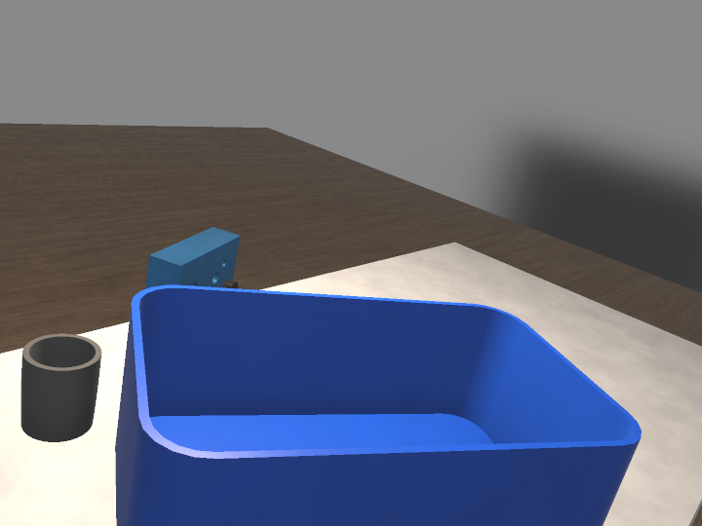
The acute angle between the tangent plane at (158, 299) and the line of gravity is 0°.
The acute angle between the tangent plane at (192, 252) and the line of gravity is 89°.
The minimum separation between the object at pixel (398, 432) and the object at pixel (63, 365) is 2.4 cm.
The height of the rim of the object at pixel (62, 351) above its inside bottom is 6.7 cm.
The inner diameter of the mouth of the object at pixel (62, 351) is 5.2 cm.
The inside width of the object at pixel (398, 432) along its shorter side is 22.1 cm.
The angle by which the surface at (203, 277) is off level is 90°.
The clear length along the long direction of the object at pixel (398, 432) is 36.6 cm.
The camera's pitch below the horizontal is 20°.
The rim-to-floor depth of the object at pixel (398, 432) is 13.1 cm.
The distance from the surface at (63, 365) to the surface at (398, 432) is 32.5 cm.
